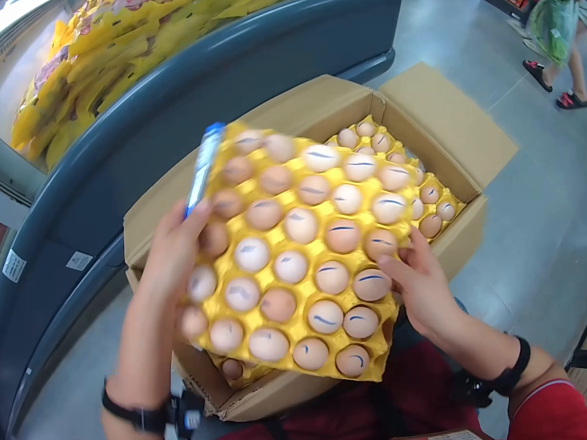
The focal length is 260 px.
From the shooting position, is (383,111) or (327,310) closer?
(327,310)

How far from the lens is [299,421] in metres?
0.369

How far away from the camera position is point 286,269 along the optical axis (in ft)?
0.958

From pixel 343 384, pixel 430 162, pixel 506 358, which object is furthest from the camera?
pixel 430 162

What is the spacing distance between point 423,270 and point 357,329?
103mm

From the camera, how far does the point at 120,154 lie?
0.423 meters

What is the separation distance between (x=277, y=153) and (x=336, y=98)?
233 mm

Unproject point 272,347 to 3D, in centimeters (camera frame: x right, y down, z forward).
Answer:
(-2.6, 13.9, 26.1)

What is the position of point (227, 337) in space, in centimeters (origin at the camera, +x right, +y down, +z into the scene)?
(-7.7, 13.0, 26.2)

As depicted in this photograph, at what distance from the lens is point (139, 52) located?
318mm

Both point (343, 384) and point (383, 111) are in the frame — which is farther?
point (383, 111)

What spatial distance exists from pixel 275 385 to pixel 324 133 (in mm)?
461

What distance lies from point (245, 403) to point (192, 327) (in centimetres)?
17.6

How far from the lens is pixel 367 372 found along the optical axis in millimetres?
272

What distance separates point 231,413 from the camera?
1.045 ft

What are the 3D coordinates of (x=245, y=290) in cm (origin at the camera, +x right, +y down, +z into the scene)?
(-5.3, 7.6, 27.3)

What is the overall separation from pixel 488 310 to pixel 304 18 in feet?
3.093

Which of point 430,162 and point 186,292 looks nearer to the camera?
point 186,292

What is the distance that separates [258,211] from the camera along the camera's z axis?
31.2cm

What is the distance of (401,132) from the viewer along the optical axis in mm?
502

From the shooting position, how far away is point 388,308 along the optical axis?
280 millimetres

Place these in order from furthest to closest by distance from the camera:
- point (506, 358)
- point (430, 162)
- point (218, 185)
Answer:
point (430, 162) → point (218, 185) → point (506, 358)

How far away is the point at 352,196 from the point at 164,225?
0.743 feet
